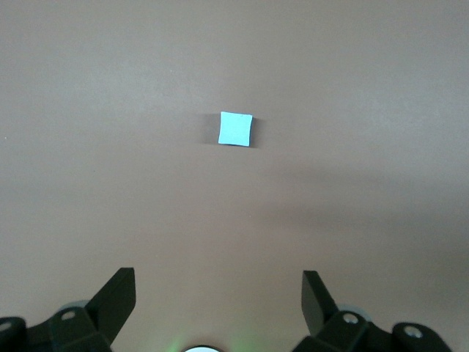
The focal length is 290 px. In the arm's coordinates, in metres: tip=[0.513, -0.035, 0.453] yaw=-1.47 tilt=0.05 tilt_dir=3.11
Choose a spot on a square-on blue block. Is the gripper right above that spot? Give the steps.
Square-on blue block: pixel (235, 128)
Spot straight below the gripper: (233, 178)
Error right in the image: about 0.006 m
Error up in the image: about 0.104 m
Image right, in the arm's axes = (cos(yaw), sin(yaw)) = (cos(-1.47), sin(-1.47)) = (0.101, -0.995)
Image up, in the arm's axes = (-sin(yaw), cos(yaw)) = (0.995, 0.101)
Move = error right * image right + error up * image up = 0.006 * (0.101, -0.995) + 0.104 * (0.995, 0.101) = (0.104, 0.005) m
Goal = tip + move = (0.513, -0.035) + (0.104, 0.005) = (0.617, -0.030) m
Length of the move = sqrt(0.104^2 + 0.005^2) = 0.104 m
Lined up (within 0.02 m)? 0.104 >= 0.02, so no
